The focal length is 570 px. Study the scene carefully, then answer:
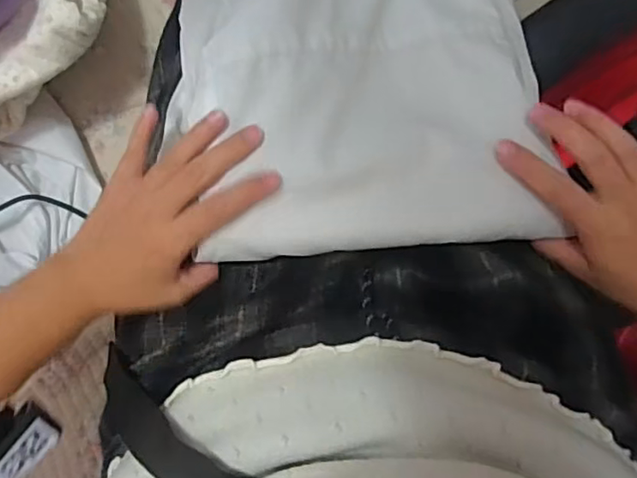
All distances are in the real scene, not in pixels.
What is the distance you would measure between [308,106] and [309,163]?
0.038 meters

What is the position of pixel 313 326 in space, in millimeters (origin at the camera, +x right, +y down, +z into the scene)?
(-6, 56, 391)

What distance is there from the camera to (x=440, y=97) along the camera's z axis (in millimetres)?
402

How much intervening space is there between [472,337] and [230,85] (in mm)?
236

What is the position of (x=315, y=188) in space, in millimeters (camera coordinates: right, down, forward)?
(-4, -33, 364)

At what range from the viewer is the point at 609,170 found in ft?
1.240

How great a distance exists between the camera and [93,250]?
1.144 ft

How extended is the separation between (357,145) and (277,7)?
10.6 cm

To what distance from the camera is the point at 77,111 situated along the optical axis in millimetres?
529

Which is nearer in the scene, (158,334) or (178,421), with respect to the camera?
(178,421)

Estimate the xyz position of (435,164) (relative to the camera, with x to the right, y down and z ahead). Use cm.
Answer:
(7.4, -5.1, 39.1)

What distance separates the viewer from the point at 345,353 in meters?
0.352

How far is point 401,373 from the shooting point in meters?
0.337

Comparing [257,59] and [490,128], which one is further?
[490,128]

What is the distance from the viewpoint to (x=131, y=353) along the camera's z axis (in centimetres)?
42.6

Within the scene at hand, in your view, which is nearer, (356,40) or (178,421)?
(178,421)

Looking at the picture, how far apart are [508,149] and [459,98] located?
4.8 centimetres

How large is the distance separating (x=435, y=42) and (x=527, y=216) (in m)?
0.135

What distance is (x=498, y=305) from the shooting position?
0.420m

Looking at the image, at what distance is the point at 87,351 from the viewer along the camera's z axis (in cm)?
54.4

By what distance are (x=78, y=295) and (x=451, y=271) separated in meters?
0.253
